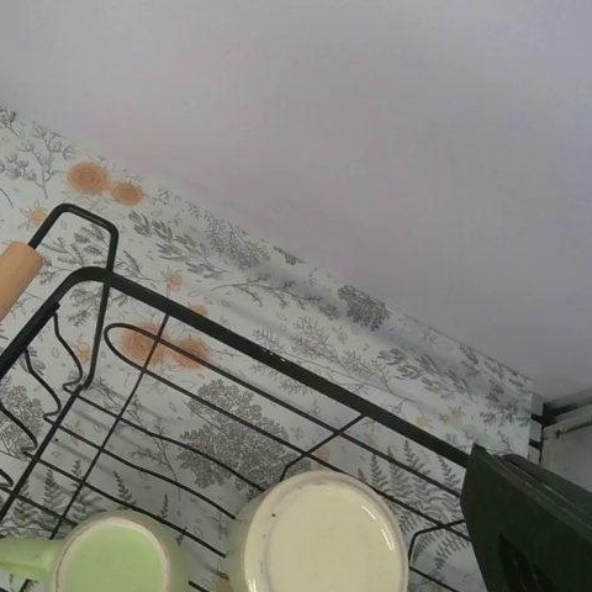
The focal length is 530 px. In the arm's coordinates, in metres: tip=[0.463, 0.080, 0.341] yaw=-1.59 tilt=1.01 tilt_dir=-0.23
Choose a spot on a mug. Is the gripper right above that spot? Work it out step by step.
Mug: at (117, 555)
Where the gripper would land: (113, 565)
Offset right in the image ≈ 0.002 m
Offset up in the image ≈ 0.005 m
Image right, in the arm's axes = (cos(yaw), sin(yaw)) = (cos(-1.59), sin(-1.59)) = (-0.019, -1.000)
Image up, in the arm's axes = (-sin(yaw), cos(yaw)) = (1.000, -0.019)
Move = offset right × image right + offset up × image up = 0.002 × (-0.019, -1.000) + 0.005 × (1.000, -0.019) = (0.005, -0.002) m
Goal = tip + move = (0.463, 0.080) + (0.005, -0.002) = (0.468, 0.078) m
Distance to move = √(0.005² + (-0.002)²) = 0.005 m
Lined up (within 0.02 m)? 0.005 < 0.02, so yes
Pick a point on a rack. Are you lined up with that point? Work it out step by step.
Rack: at (299, 431)
Where the gripper would land: (113, 565)
Offset right in the image ≈ 0.160 m
Offset up in the image ≈ 0.118 m
Image right, in the arm's axes = (cos(yaw), sin(yaw)) = (cos(-1.59), sin(-1.59)) = (-0.019, -1.000)
Image up, in the arm's axes = (-sin(yaw), cos(yaw)) = (1.000, -0.019)
Move = offset right × image right + offset up × image up = 0.160 × (-0.019, -1.000) + 0.118 × (1.000, -0.019) = (0.115, -0.162) m
Goal = tip + move = (0.463, 0.080) + (0.115, -0.162) = (0.578, -0.082) m
Distance to move = √(0.115² + (-0.162)²) = 0.199 m
Lined up (within 0.02 m)? 0.199 ≥ 0.02, so no
